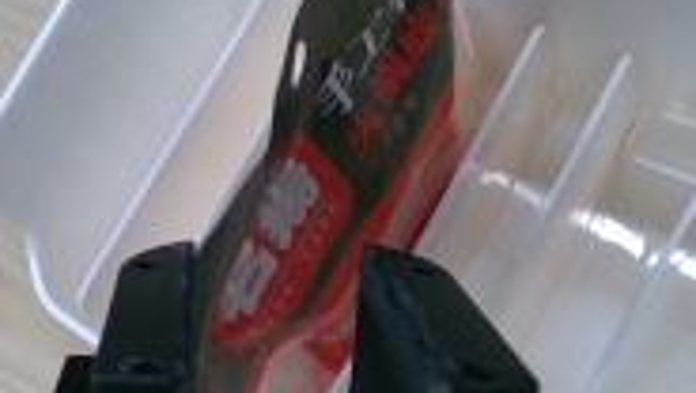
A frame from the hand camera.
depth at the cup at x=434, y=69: No cup in this image
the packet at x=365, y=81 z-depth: 0.16 m
